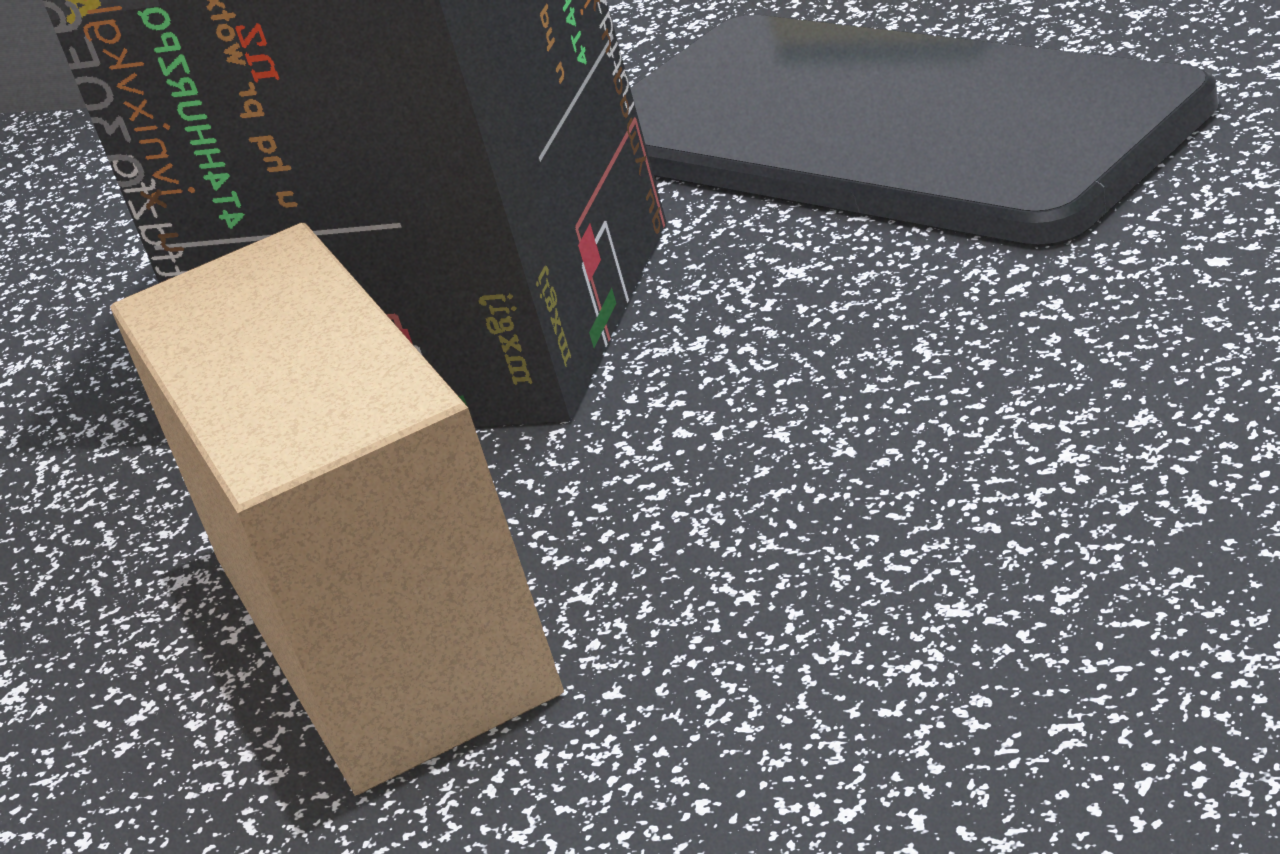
Find the distance between the box at (342, 502) and the camera.
[1] 10 in
[2] 14 in
-> 2
Farther one, the spot at (62, 82) or the phone at (917, 124)?
[1] the spot at (62, 82)
[2] the phone at (917, 124)
-> 1
Estimate the camera's range to the spot at (567, 257).
[1] 18 in
[2] 32 in
-> 1
what is distance of the spot at (911, 347) to the camera
[1] 18 in
[2] 12 in
-> 1
what is distance of the spot at (742, 838) to the camera
[1] 9 in
[2] 14 in
[3] 20 in
-> 2
Depth to the spot at (498, 843), please.
[1] 6 in
[2] 4 in
[3] 10 in
[4] 14 in
-> 4
